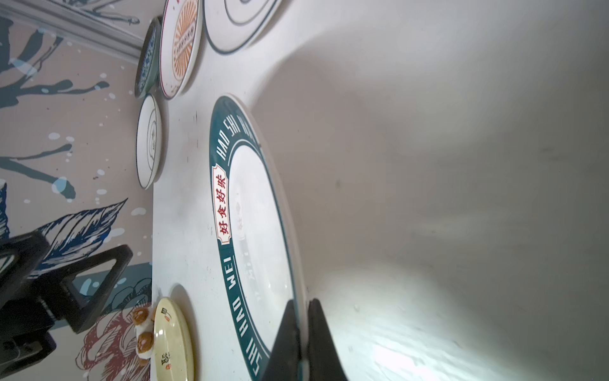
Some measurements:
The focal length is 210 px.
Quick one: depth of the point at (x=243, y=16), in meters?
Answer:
approx. 0.212 m
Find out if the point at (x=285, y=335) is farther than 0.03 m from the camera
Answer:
yes
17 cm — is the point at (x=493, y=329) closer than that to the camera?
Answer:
yes
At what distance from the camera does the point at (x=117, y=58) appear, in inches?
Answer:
approx. 18.7 in
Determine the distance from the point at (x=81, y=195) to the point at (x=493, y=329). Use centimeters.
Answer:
approx. 62.9 cm
